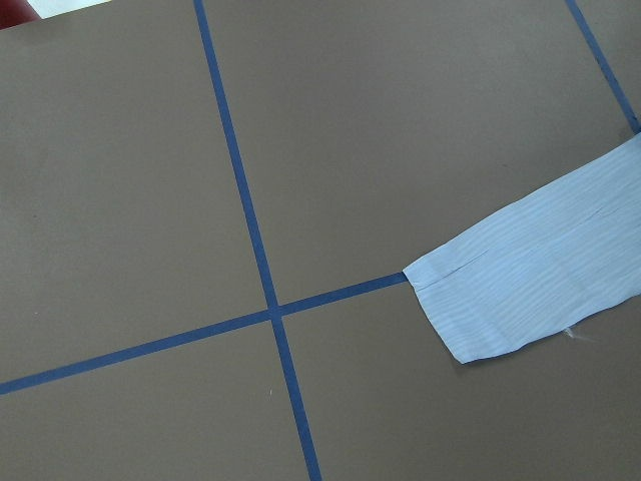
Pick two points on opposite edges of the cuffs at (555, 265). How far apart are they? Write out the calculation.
Real size ≈ 12.4 cm
Endpoints: (519, 200), (584, 318)
Size in the image = √((584 − 519)² + (318 − 200)²) = 135 px
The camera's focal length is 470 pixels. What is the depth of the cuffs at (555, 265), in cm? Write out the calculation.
Depth = focal length × real size / size in the image = 470 × 12.4 / 135 = 43.2 cm
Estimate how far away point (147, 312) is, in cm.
44.0
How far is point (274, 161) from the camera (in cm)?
47.7
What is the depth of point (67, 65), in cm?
51.7
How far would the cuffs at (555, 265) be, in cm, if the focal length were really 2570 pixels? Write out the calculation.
Depth = focal length × real size / size in the image = 2570 × 12.4 / 135 = 236.1 cm
